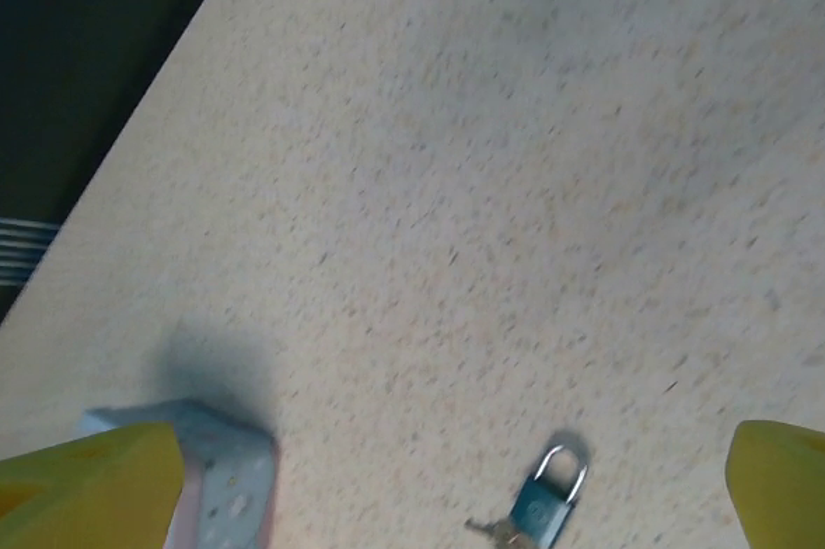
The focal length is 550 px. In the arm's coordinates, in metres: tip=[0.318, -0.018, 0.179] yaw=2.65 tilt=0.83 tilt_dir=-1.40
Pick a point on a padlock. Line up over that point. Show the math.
Padlock: at (541, 513)
Where the gripper would land: (676, 378)
Gap right in the picture ≈ -0.064 m
Gap up in the picture ≈ -0.064 m
Picture right, in the arm's axes = (cos(yaw), sin(yaw)) = (cos(2.65), sin(2.65)) = (-0.882, 0.472)
Picture up, in the arm's axes = (-sin(yaw), cos(yaw)) = (-0.472, -0.882)
Move = gap right * picture right + gap up * picture up = -0.064 * (-0.882, 0.472) + (-0.064) * (-0.472, -0.882) = (0.087, 0.026) m
New position = tip + move = (0.318, -0.018) + (0.087, 0.026) = (0.405, 0.008) m
Length of the move = sqrt(0.087^2 + 0.026^2) = 0.091 m
Lined up before moving (within 0.02 m)? 0.091 >= 0.02, so no
